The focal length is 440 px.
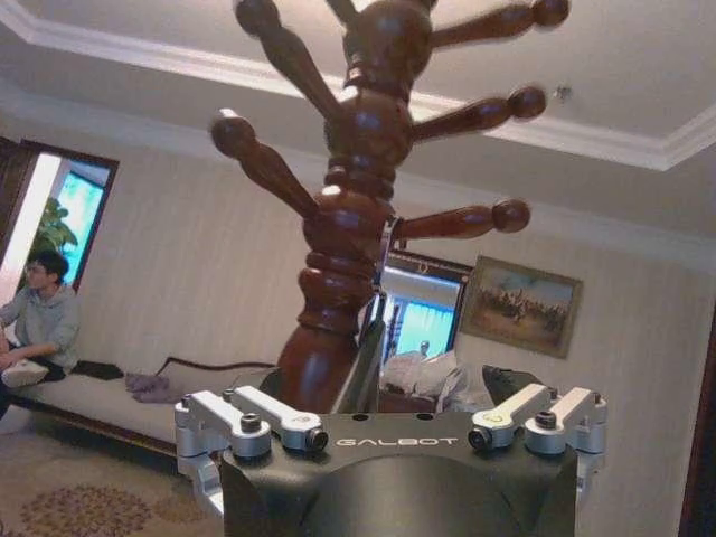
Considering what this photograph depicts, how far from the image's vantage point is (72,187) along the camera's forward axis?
12.626ft

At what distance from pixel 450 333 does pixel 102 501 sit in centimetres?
243.5

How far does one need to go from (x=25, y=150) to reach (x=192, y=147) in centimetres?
155.0

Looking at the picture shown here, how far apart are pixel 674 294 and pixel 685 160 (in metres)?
1.422

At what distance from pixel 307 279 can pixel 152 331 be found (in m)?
3.590

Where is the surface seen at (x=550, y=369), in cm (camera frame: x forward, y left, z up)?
(330.4, -143.6, -71.6)

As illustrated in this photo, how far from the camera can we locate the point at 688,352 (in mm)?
3241

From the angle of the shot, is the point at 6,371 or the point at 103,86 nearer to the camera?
the point at 6,371

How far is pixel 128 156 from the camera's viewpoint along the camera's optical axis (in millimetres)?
3783

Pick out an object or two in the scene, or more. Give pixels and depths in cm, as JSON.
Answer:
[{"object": "coat stand", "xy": [358, 224], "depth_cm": 39.3}]

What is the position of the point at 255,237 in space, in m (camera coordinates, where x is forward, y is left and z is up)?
(3.598, 0.853, 0.302)

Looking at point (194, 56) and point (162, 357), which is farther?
point (162, 357)

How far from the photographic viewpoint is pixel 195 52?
2.664 m

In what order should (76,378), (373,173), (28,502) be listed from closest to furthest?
(373,173) < (28,502) < (76,378)

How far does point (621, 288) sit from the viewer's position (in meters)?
3.341

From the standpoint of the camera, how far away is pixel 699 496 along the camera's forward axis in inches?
117.75

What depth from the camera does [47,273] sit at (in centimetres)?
281.2

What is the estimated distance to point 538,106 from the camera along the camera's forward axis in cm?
38.1
